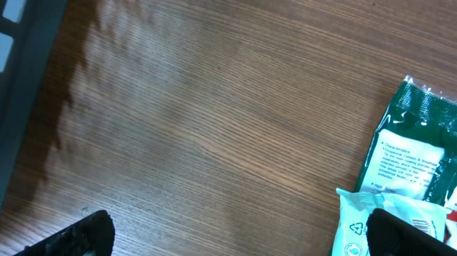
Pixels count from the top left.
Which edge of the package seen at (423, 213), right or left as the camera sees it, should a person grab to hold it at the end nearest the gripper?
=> left
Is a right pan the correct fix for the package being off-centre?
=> yes
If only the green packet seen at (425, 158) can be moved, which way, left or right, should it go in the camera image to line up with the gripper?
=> left
